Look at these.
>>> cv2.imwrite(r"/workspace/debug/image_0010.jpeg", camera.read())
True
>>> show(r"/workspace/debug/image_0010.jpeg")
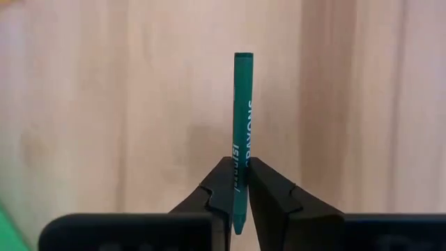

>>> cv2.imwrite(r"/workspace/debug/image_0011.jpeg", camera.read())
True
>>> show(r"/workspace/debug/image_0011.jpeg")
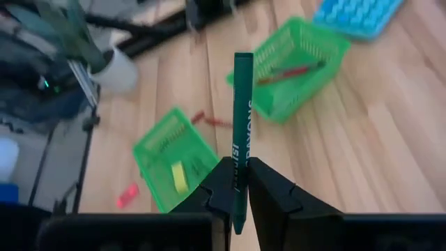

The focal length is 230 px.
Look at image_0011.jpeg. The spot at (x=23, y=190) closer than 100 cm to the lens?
No
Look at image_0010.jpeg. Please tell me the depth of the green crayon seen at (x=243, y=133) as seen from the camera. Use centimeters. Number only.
9.5
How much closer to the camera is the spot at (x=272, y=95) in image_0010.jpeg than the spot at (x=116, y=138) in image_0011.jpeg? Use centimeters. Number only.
38.2
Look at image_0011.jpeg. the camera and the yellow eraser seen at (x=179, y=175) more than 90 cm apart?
No
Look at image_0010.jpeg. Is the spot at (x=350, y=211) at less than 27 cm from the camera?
Yes
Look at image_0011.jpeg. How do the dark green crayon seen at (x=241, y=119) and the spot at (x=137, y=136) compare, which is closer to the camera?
dark green crayon seen at (x=241, y=119)
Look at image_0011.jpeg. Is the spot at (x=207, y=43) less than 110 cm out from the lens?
Yes
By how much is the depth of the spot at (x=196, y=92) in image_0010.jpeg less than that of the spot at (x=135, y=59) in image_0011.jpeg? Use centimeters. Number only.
46.7
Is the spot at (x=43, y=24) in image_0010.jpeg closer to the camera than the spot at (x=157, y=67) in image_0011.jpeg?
Yes
